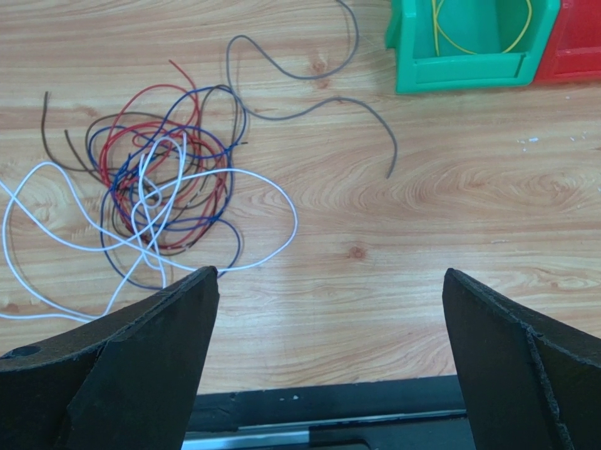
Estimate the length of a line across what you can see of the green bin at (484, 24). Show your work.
Actual span ≈ 13.2 cm
Edge pixels: (387, 46), (544, 46)
Span in pixels = 544 − 387 = 157 px
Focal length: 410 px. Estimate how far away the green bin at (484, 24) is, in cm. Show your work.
Distance = focal length × actual span / span in pixels = 410 × 13.2 / 157 = 34.5 cm
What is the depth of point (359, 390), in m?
0.364
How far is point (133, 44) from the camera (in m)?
0.368
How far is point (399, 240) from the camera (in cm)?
37.0
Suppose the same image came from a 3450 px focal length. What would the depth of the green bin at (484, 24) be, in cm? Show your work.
Distance = focal length × actual span / span in pixels = 3450 × 13.2 / 157 = 290.1 cm
